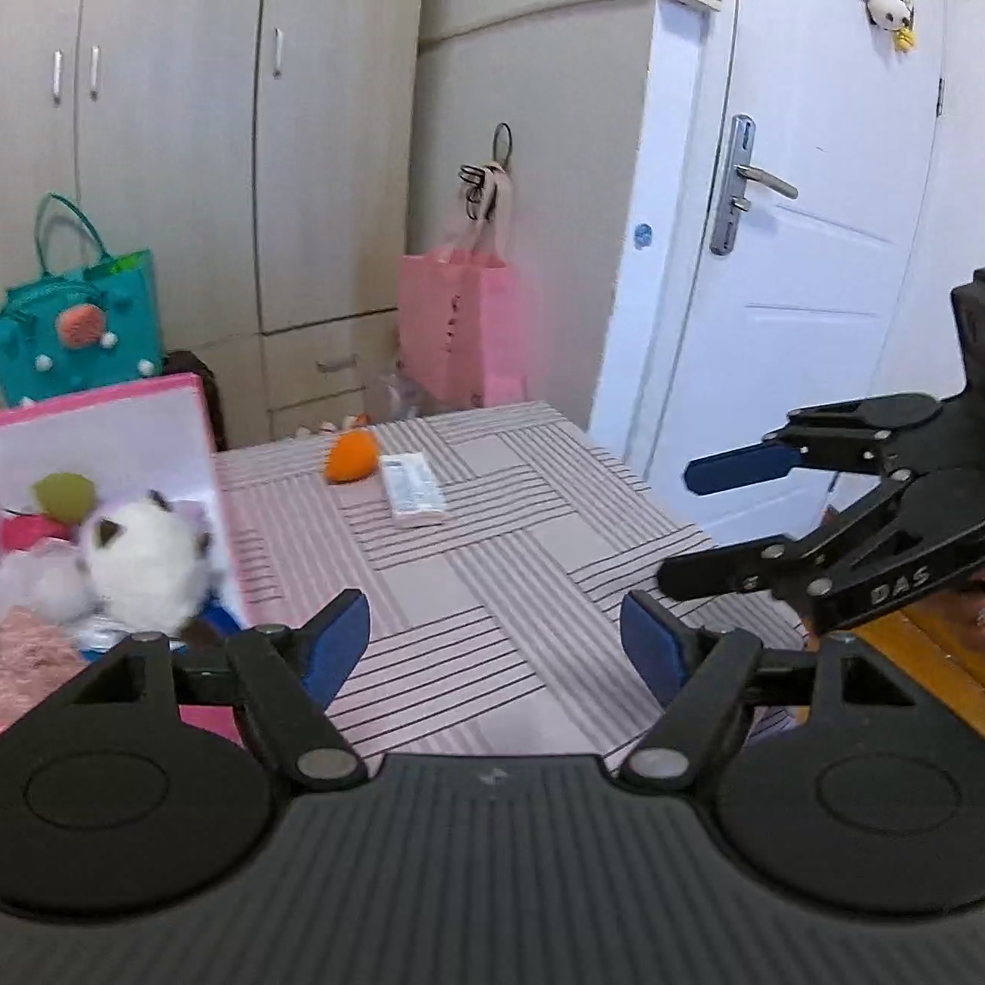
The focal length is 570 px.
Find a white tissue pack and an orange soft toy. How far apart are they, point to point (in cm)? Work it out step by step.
White tissue pack: at (412, 491), depth ≈ 44.5 cm
Orange soft toy: at (351, 455), depth ≈ 47.1 cm
Offset across the image ≈ 6.3 cm
Depth offset = 47.1 − 44.5 = 2.6 cm
Distance = √(offset across the image² + depth offset²) = √(6.3² + 2.6²) = 6.8 cm
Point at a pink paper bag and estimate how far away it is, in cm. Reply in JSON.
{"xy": [456, 326], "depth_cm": 96.1}
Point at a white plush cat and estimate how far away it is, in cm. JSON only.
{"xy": [142, 561], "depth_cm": 27.0}
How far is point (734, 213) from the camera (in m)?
0.72
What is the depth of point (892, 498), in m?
0.16
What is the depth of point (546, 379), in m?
0.91
